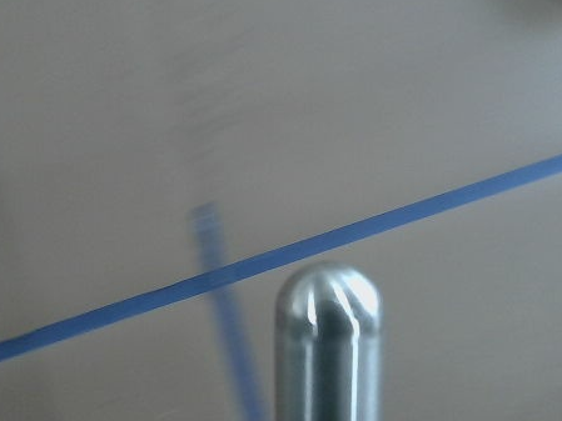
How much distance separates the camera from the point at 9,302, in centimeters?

29.6 centimeters

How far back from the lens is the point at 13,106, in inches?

11.8 inches

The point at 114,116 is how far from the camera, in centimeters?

30.8 centimeters

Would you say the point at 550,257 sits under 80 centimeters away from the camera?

yes

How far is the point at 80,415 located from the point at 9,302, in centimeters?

6.9 centimeters

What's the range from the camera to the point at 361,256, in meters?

0.327 meters

